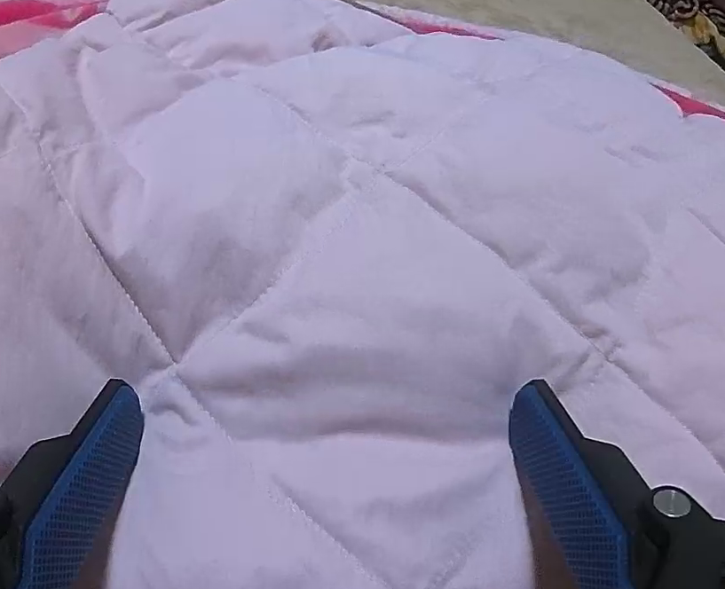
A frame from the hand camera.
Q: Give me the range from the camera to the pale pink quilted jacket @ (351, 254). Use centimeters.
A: about 12.7 centimeters
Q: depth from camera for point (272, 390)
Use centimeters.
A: about 11.2 centimeters
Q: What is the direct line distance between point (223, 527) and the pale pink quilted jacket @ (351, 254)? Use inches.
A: about 2.6 inches
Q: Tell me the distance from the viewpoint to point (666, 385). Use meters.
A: about 0.124 meters
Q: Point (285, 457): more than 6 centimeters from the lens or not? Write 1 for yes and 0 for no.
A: 1
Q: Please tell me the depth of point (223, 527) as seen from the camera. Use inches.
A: about 3.8 inches
